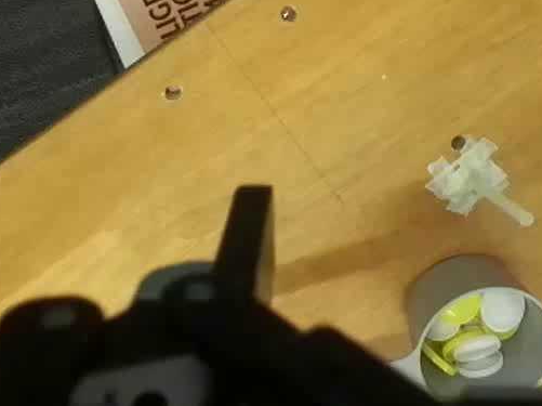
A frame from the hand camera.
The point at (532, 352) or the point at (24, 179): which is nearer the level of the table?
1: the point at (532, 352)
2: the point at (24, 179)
2
